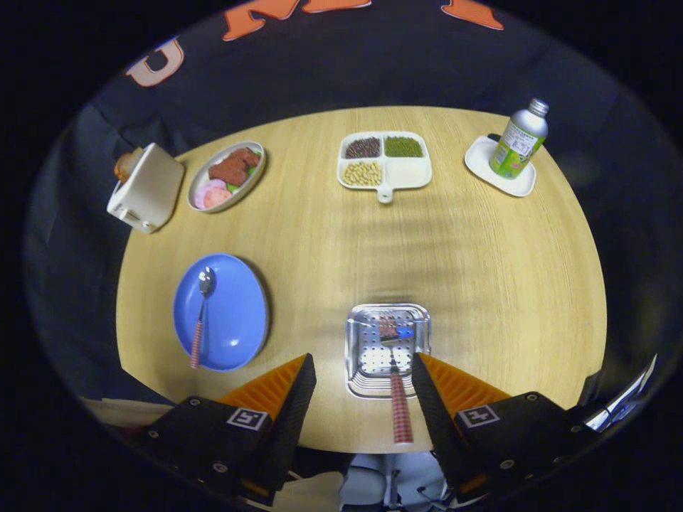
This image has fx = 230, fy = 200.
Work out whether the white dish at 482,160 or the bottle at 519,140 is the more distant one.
The white dish.
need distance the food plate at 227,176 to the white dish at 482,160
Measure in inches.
19.6 inches.
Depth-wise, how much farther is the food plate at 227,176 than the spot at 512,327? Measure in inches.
7.3 inches.
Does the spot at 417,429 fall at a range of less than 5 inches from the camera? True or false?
False.
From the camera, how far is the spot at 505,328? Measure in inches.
9.3 inches.
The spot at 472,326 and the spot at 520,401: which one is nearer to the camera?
The spot at 520,401.
